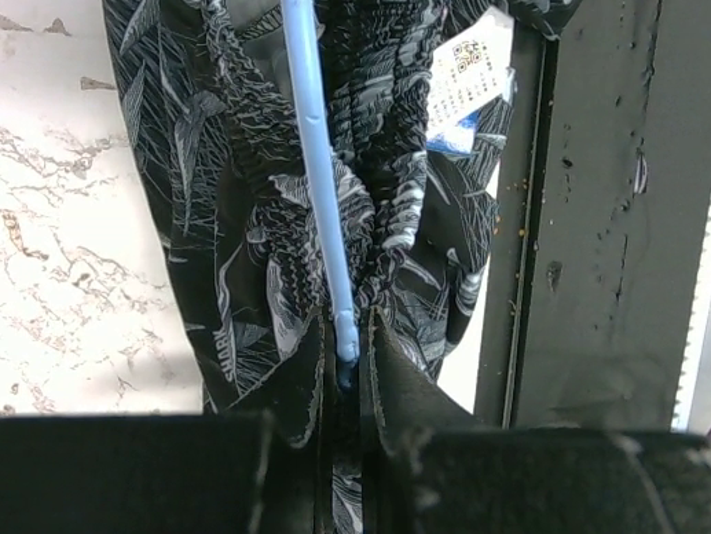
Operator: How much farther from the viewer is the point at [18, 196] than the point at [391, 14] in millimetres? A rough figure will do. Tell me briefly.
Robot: I'd say 158 mm.
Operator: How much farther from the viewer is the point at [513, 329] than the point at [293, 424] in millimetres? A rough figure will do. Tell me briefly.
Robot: I'd say 294 mm.
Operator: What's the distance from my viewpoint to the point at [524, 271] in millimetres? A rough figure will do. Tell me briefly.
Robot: Somewhere near 359 mm.
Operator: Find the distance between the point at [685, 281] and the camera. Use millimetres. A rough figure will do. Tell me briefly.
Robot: Its depth is about 361 mm.
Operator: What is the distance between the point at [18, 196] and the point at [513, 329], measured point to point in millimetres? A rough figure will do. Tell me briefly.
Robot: Around 325 mm.
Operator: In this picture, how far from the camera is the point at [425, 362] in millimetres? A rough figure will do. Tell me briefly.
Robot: Its depth is about 343 mm.
